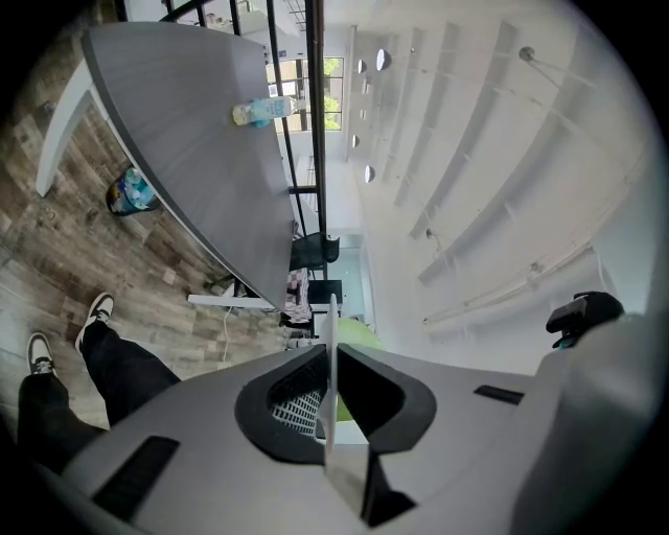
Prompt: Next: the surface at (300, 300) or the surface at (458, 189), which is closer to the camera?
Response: The surface at (300, 300).

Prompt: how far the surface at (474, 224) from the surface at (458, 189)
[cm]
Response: 89 cm.

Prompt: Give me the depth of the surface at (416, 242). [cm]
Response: 384 cm.

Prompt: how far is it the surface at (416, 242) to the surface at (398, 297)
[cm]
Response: 150 cm.

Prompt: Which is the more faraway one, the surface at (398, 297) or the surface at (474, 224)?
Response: The surface at (398, 297).

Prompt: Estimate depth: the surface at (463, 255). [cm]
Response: 238 cm.

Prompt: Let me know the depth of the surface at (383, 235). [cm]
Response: 441 cm.

